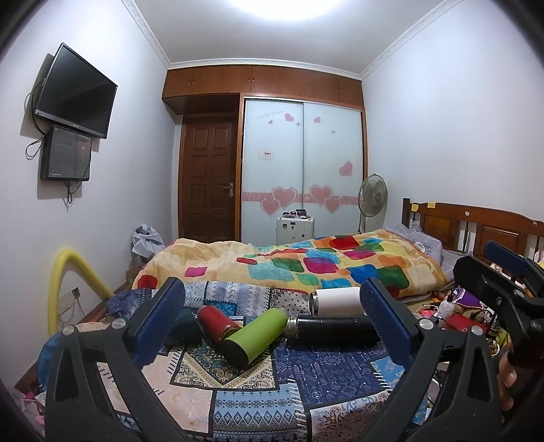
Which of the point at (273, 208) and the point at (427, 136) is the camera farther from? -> The point at (273, 208).
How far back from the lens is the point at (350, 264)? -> Approximately 1.00m.
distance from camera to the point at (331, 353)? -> Approximately 0.36m.
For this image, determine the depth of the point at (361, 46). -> Approximately 1.54m.
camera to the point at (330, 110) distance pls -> Approximately 2.26m.
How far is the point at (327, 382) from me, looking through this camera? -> Approximately 0.27m.
